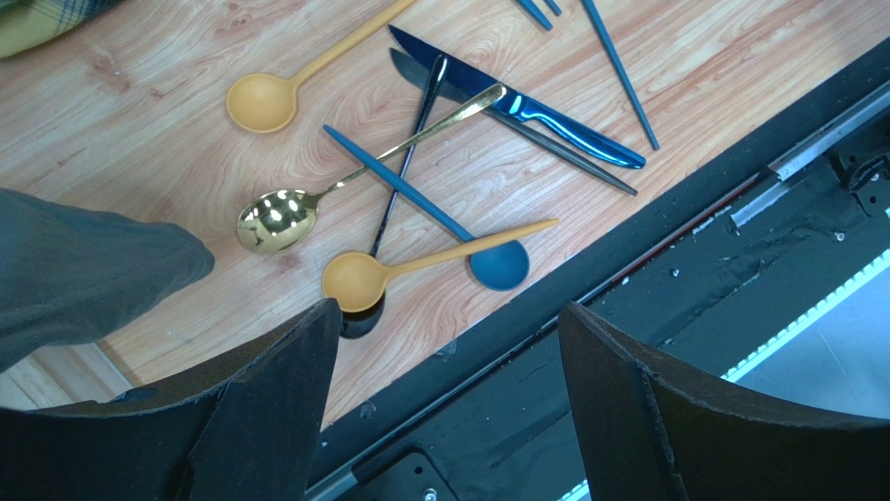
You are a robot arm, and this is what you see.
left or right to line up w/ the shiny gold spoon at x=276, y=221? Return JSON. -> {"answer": "left"}
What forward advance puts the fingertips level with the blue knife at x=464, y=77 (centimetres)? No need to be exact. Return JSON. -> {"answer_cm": 23}
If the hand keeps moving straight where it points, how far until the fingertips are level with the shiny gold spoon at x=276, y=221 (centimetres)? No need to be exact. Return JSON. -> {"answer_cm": 12}
